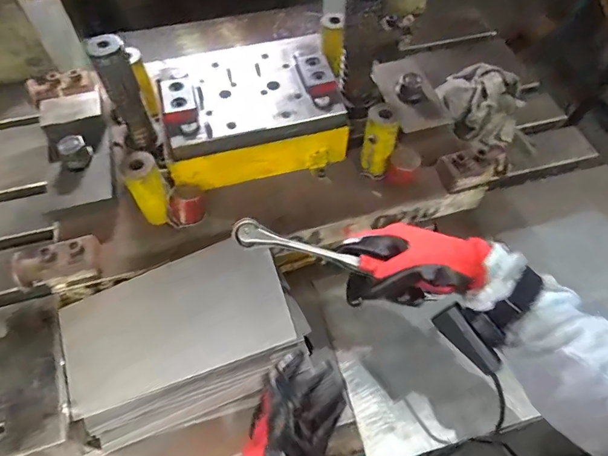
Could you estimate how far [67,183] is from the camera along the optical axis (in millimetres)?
578

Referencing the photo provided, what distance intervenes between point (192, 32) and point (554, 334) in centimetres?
133.4

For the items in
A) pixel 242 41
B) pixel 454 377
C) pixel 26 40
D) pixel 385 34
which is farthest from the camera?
pixel 242 41

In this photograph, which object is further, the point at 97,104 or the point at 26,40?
the point at 26,40

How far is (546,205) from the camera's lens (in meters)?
0.814

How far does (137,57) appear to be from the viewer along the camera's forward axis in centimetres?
60.2

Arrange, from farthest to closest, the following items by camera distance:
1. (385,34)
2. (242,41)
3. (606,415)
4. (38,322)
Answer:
(242,41)
(385,34)
(38,322)
(606,415)

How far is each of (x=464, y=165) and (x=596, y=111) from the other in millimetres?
1947

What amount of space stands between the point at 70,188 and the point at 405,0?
836 millimetres

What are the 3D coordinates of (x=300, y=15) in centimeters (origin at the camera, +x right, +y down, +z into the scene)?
(-1.2, -66.7, 135.5)

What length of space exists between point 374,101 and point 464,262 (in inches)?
13.01

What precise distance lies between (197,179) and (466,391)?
44.0 cm

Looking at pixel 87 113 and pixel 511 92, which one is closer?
pixel 87 113

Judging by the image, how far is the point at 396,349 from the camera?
23.48 inches

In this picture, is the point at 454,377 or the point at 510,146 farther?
the point at 510,146

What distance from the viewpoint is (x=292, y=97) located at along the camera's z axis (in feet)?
1.855

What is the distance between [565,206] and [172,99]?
0.712 m

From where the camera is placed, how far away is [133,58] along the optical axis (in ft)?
1.961

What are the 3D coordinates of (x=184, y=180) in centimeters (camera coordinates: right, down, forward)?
(-15.1, -6.0, 54.7)

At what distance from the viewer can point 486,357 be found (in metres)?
0.396

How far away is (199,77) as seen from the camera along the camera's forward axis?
58.4 centimetres

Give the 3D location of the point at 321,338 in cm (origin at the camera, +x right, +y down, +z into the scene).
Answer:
(2.4, 15.7, 61.3)

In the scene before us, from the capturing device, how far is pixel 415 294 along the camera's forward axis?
427 mm
